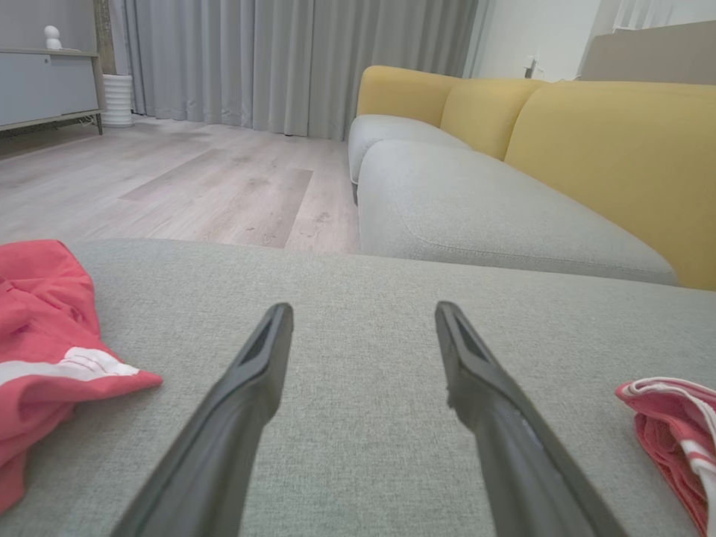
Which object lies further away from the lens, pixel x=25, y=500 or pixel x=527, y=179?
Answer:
pixel x=527, y=179
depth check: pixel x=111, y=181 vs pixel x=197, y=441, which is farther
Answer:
pixel x=111, y=181
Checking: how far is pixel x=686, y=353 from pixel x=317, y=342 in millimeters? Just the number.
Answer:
320
